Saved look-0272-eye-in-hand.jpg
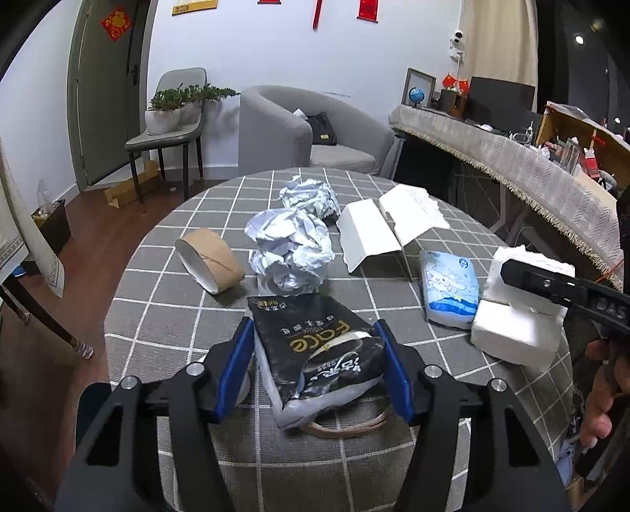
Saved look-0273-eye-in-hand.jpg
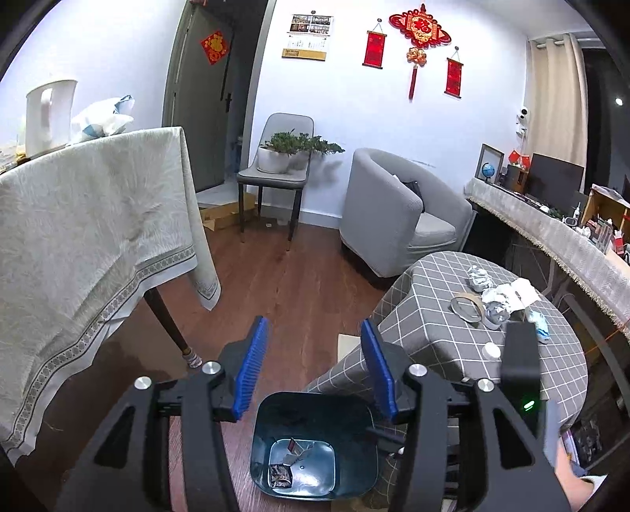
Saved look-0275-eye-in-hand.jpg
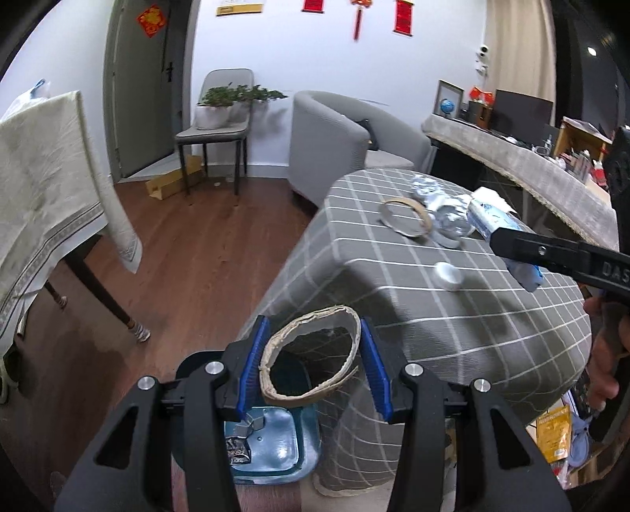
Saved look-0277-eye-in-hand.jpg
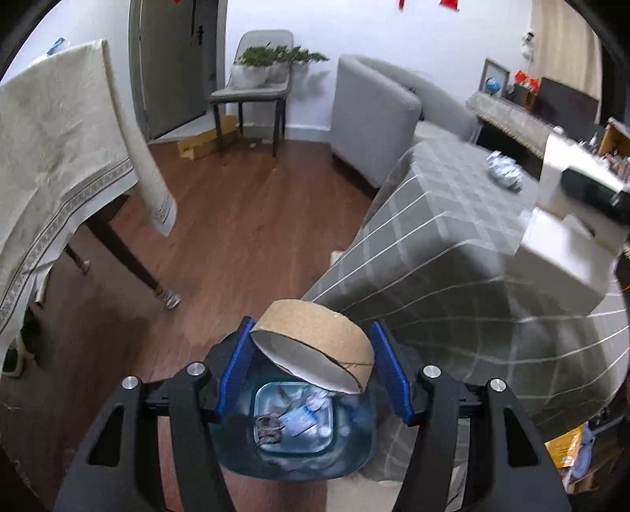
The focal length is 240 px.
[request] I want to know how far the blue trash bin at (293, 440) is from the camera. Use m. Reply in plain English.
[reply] The blue trash bin at (293, 440) sits 0.441 m from the camera.
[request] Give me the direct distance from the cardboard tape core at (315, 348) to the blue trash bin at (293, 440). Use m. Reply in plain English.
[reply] The blue trash bin at (293, 440) lies at a distance from the cardboard tape core at (315, 348) of about 0.520 m.
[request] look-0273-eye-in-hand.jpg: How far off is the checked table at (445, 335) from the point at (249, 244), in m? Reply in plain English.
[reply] The point at (249, 244) and the checked table at (445, 335) sit about 1.335 m from each other.
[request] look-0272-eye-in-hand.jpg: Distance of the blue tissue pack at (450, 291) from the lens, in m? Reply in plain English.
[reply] The blue tissue pack at (450, 291) is at a depth of 0.165 m.
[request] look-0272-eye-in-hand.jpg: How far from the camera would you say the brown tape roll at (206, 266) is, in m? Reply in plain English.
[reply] The camera is separated from the brown tape roll at (206, 266) by 0.137 m.
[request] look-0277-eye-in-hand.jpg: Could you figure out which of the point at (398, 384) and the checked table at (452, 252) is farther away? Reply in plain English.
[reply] Between the point at (398, 384) and the checked table at (452, 252), the one lying at greater depth is the checked table at (452, 252).
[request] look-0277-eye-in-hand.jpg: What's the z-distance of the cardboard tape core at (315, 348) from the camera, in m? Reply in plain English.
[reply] The distance between the lens and the cardboard tape core at (315, 348) is 0.088 m.
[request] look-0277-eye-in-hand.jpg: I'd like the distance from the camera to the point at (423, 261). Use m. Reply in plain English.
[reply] The range from the camera to the point at (423, 261) is 0.185 m.
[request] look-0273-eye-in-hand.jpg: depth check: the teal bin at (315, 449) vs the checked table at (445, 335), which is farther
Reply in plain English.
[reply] Between the teal bin at (315, 449) and the checked table at (445, 335), the more distant from the lens is the teal bin.
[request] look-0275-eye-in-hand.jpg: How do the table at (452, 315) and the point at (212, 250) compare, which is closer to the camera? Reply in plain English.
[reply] In the comparison between the table at (452, 315) and the point at (212, 250), the closer to the camera is the table at (452, 315).
